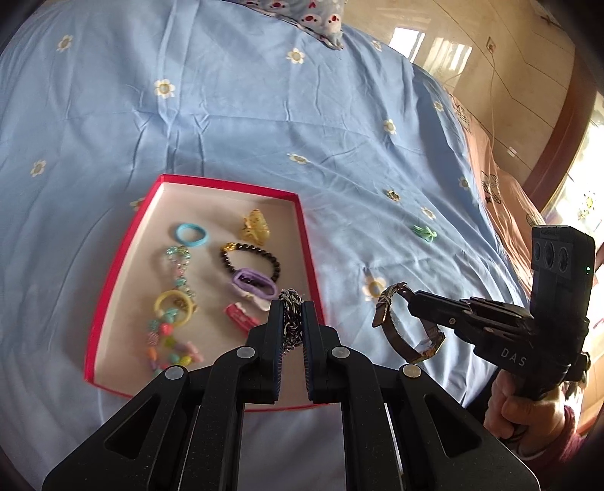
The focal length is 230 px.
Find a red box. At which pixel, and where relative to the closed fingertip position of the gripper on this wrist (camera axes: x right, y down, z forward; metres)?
[303, 243], offset (0.016, -0.041, 0.162)

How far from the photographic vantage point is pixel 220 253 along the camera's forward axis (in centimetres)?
26.5

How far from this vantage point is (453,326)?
0.434 feet

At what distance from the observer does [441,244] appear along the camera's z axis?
15.90 inches

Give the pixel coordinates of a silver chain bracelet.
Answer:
[289,321]

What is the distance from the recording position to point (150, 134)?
1.175 feet

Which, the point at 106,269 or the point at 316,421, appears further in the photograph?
the point at 106,269

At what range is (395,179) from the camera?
1.813 ft

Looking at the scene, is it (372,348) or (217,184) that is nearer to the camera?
(372,348)

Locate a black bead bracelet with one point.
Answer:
[250, 259]

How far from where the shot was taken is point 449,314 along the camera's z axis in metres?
0.136

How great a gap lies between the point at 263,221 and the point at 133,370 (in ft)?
0.735

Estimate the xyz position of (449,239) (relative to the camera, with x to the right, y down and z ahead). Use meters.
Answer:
(0.341, -0.020, 0.419)

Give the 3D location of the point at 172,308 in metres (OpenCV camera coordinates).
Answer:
(-0.114, 0.057, 0.198)

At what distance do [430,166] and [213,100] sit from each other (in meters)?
0.661

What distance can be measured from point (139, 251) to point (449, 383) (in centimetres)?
41.0

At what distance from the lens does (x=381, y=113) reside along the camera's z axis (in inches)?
21.48

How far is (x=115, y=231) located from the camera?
22.9cm

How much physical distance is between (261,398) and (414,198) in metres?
0.600

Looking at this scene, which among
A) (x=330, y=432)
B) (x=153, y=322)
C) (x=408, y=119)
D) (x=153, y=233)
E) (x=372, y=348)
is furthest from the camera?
(x=408, y=119)
